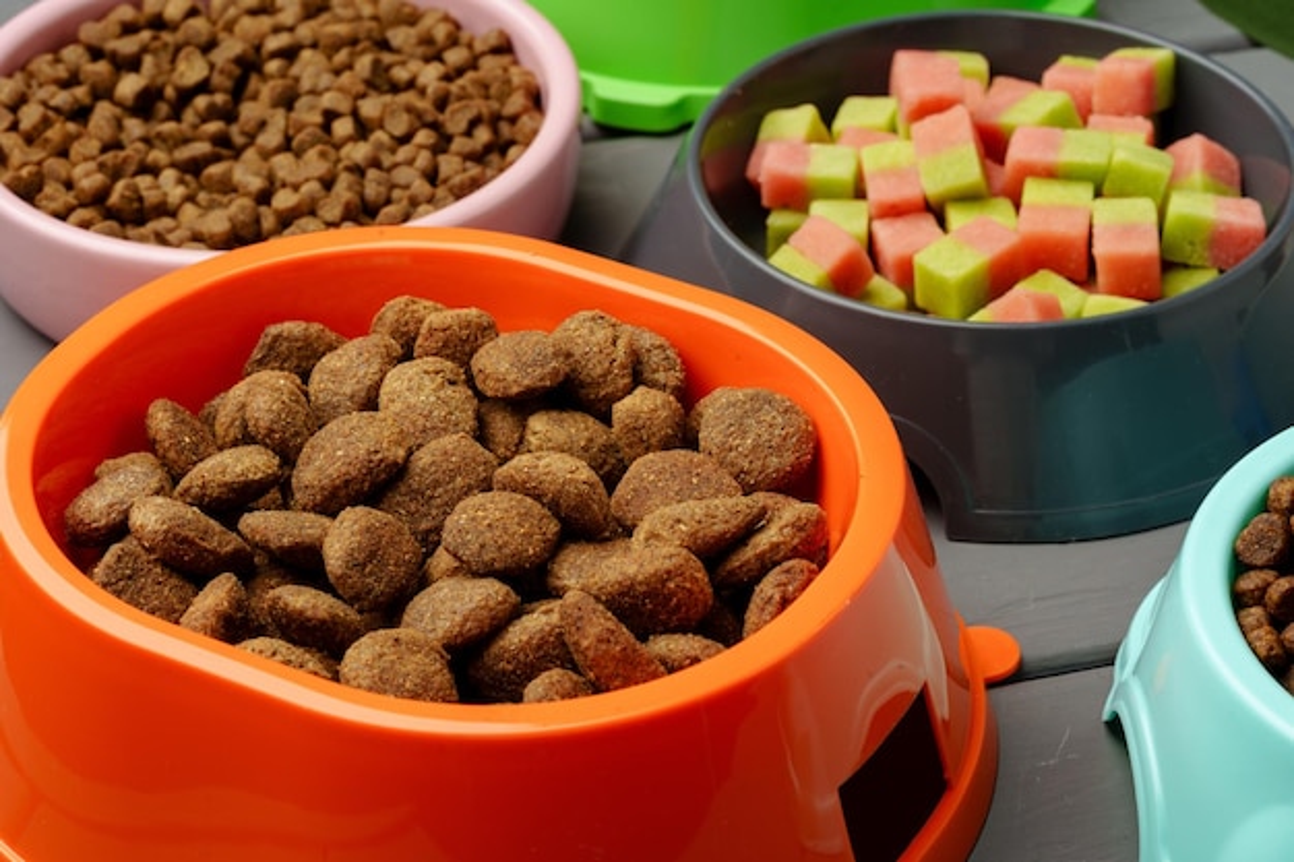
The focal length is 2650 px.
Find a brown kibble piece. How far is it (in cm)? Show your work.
Pixel: (635, 581)
Endpoints: (550, 563), (712, 602)
Span in pixels = sqrt((712 - 550)^2 + (602 - 563)^2) = 167 px
True span ≈ 2.1 cm
Distance from the camera = focal length * true span / span in pixels = 2650 * 2.1 / 167 = 33.3 cm
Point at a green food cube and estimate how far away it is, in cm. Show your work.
Pixel: (949, 280)
Endpoints: (931, 244), (970, 315)
Span in pixels = sqrt((970 - 931)^2 + (315 - 244)^2) = 81 px
True span ≈ 1.3 cm
Distance from the camera = focal length * true span / span in pixels = 2650 * 1.3 / 81 = 42.5 cm
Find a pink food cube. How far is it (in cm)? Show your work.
Pixel: (1127, 249)
Endpoints: (1119, 199), (1133, 298)
Span in pixels = sqrt((1133 - 1119)^2 + (298 - 199)^2) = 100 px
True span ≈ 1.6 cm
Distance from the camera = focal length * true span / span in pixels = 2650 * 1.6 / 100 = 42.4 cm
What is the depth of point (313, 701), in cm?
31.9
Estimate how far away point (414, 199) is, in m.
0.444
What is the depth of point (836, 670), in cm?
33.0
